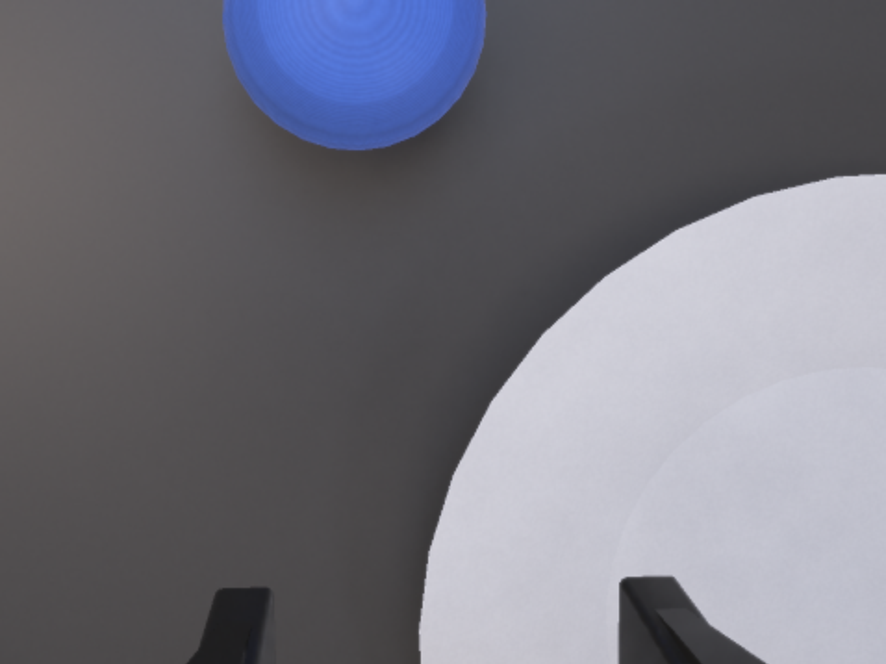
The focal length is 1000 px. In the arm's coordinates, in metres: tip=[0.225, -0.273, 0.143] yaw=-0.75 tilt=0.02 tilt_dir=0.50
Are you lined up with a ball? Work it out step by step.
Ball: at (354, 15)
Spot straight below the gripper: (406, 457)
Gap right in the picture ~ -0.009 m
Gap up in the picture ~ 0.077 m
Picture right, in the arm's axes = (cos(yaw), sin(yaw)) = (cos(-0.75), sin(-0.75)) = (0.732, -0.682)
Picture up, in the arm's axes = (-sin(yaw), cos(yaw)) = (0.682, 0.732)
Move = gap right * picture right + gap up * picture up = -0.009 * (0.732, -0.682) + 0.077 * (0.682, 0.732) = (0.046, 0.063) m
New position = tip + move = (0.225, -0.273) + (0.046, 0.063) = (0.271, -0.210) m
Length of the move = sqrt(0.046**2 + 0.063**2) = 0.078 m
Lined up (within 0.02 m)? 0.078 >= 0.02, so no
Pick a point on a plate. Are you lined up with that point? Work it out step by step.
Plate: at (733, 460)
Spot straight below the gripper: (406, 457)
Gap right in the picture ~ 0.062 m
Gap up in the picture ~ -0.001 m
Picture right, in the arm's axes = (cos(yaw), sin(yaw)) = (cos(-0.75), sin(-0.75)) = (0.732, -0.682)
Picture up, in the arm's axes = (-sin(yaw), cos(yaw)) = (0.682, 0.732)
Move = gap right * picture right + gap up * picture up = 0.062 * (0.732, -0.682) + (-0.001) * (0.682, 0.732) = (0.045, -0.043) m
New position = tip + move = (0.225, -0.273) + (0.045, -0.043) = (0.270, -0.316) m
Length of the move = sqrt(0.045**2 + (-0.043)**2) = 0.062 m
Lined up (within 0.02 m)? 0.062 >= 0.02, so no
